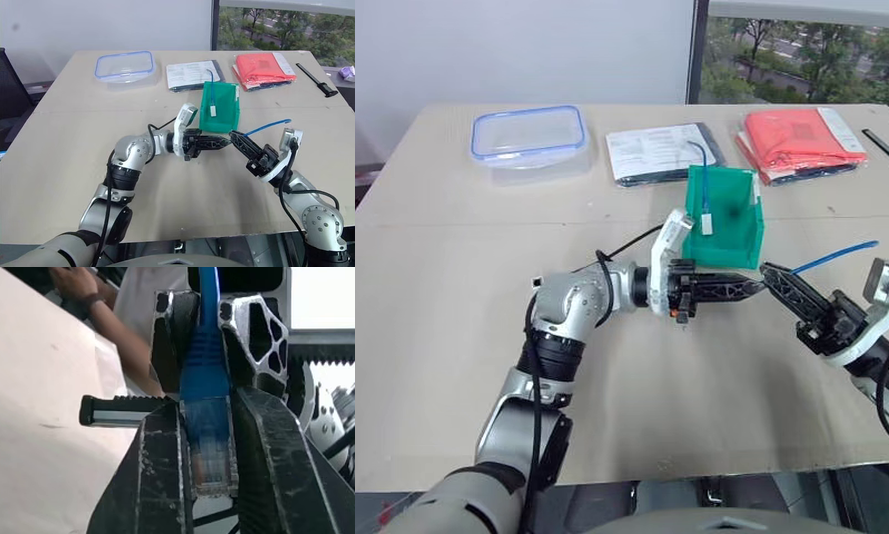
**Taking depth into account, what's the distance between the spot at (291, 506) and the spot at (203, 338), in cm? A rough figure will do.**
About 5 cm

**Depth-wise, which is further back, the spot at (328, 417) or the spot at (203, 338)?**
The spot at (328, 417)

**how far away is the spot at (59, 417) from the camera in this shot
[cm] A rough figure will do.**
About 37 cm

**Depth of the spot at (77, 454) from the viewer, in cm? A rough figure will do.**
About 34 cm

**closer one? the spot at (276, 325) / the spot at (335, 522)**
The spot at (335, 522)

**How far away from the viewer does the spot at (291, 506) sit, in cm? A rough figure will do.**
About 6 cm

